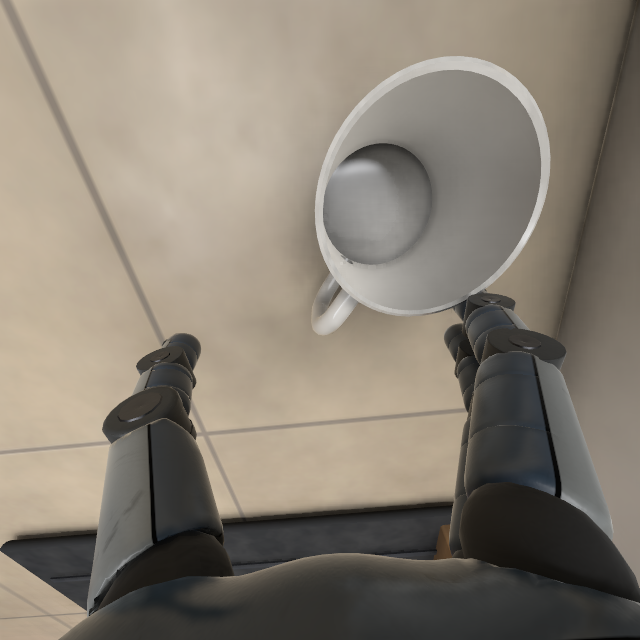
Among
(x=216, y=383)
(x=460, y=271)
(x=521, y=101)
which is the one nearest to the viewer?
(x=521, y=101)

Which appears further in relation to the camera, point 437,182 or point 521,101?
point 437,182

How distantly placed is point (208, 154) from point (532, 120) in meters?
0.168

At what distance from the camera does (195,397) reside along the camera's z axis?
24.4cm

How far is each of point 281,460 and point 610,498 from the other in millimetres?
303

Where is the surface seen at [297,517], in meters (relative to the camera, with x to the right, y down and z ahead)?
(-0.032, 0.277, 0.334)

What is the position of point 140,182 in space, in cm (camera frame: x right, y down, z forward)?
(-12.2, -9.3, 16.1)

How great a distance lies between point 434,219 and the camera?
0.528 feet

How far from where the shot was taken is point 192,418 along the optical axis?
25.7 centimetres

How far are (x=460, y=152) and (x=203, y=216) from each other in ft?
0.533

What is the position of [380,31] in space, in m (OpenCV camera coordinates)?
(0.034, -0.160, 0.132)

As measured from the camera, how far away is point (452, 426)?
0.881 ft

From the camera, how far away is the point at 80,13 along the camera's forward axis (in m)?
0.127

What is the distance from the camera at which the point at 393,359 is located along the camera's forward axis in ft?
0.747

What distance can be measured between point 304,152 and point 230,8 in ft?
0.243

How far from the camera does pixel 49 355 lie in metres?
0.219

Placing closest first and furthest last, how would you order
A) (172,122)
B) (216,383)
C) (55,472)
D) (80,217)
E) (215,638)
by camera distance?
1. (215,638)
2. (172,122)
3. (80,217)
4. (216,383)
5. (55,472)

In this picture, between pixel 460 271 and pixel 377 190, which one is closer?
pixel 460 271

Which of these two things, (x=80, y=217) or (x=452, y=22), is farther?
(x=80, y=217)

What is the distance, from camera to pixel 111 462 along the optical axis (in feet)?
0.199

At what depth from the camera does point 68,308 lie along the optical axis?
0.200 meters

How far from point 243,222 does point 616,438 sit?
0.327 m

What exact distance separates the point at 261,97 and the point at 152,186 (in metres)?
0.092
